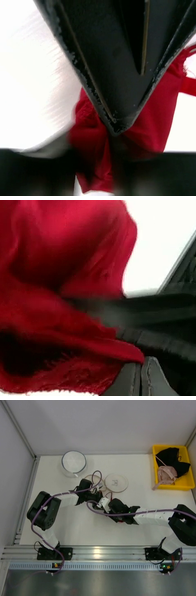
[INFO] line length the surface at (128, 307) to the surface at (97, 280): 2.1 centimetres.
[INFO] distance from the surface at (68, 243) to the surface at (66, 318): 3.4 centimetres.
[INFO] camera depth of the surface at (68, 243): 16.2 centimetres.
